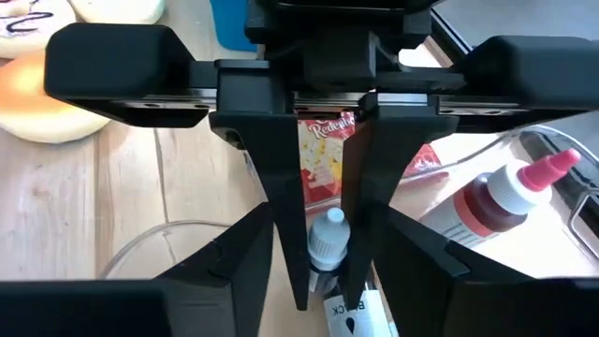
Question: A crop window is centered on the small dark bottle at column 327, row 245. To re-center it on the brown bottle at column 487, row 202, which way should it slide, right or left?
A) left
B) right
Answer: B) right

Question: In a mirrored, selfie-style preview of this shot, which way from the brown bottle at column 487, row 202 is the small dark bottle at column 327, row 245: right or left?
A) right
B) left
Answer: A) right

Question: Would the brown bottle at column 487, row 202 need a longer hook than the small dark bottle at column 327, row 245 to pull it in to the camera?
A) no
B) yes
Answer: B) yes

